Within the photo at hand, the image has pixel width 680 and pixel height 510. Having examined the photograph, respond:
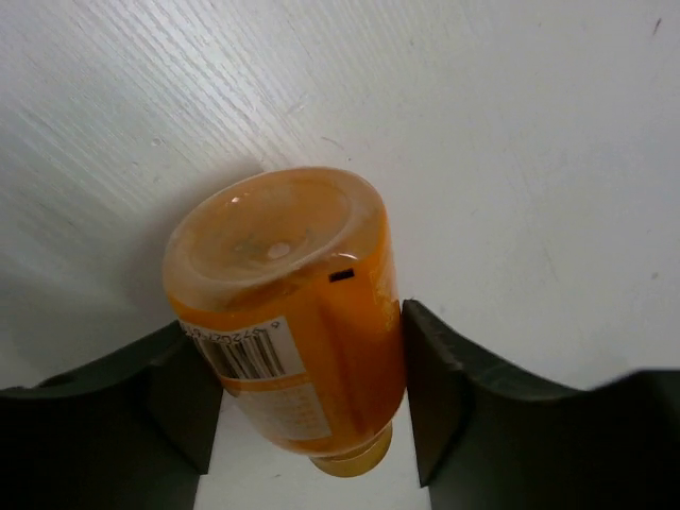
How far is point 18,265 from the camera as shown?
0.406ft

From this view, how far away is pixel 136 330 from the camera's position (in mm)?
147

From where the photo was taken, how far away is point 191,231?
121mm

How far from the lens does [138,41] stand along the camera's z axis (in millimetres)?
123

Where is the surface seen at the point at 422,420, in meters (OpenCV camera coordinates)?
(0.024, 0.043, 0.111)

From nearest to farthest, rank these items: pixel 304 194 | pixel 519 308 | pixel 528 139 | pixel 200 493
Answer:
pixel 304 194 < pixel 200 493 < pixel 528 139 < pixel 519 308

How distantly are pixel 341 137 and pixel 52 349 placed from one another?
127 millimetres

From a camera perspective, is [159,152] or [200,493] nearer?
[159,152]

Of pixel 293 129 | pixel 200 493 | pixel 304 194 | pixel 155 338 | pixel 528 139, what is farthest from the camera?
pixel 528 139

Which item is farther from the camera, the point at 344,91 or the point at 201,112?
the point at 344,91

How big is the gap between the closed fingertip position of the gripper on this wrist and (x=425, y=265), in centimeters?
8.2

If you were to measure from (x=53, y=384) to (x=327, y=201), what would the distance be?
0.08m

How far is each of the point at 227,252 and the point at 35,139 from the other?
6.5 centimetres

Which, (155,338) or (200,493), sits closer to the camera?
(155,338)

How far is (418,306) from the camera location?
0.13m

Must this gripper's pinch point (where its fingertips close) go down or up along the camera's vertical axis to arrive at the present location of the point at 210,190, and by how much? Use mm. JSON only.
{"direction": "up", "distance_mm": 41}

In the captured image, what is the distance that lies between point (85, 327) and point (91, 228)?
34mm

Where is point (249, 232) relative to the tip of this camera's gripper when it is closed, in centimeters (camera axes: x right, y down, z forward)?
(-1.8, -2.4, -3.2)

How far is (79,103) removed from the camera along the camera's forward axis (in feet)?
0.40

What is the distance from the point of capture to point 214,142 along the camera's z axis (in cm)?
14.3

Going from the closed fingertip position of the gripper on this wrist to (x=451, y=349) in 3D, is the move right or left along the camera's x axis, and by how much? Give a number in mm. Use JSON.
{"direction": "right", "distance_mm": 33}

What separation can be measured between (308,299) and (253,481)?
140 millimetres

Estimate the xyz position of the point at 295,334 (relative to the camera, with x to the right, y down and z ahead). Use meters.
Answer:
(-0.008, 0.018, 0.098)

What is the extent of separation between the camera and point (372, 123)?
17.2 cm

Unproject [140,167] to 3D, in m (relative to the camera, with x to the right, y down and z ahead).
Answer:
(-0.061, -0.029, 0.133)

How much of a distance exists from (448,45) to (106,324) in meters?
0.18

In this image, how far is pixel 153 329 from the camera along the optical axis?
150 millimetres
